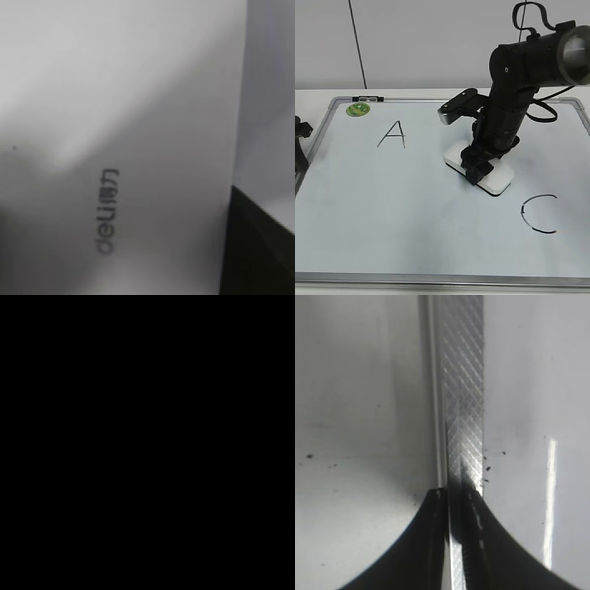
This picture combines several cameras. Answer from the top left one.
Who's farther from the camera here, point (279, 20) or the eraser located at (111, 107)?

Between point (279, 20) and the eraser located at (111, 107), the one lying at greater depth is point (279, 20).

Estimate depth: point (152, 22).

Point (152, 22) appears at a camera distance of 96 millimetres.

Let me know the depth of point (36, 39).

Point (36, 39) appears at a camera distance of 93 millimetres.

